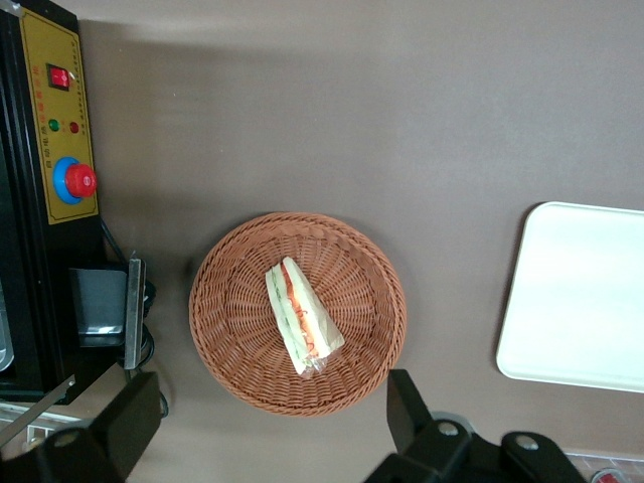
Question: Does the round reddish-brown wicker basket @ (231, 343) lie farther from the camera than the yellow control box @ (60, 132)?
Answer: Yes.

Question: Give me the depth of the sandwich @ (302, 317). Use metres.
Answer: 0.479 m.

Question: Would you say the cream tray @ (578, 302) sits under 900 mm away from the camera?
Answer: Yes.

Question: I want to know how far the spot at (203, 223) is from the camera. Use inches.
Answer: 22.0 in.

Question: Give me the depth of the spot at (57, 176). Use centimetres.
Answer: 45.5 cm.

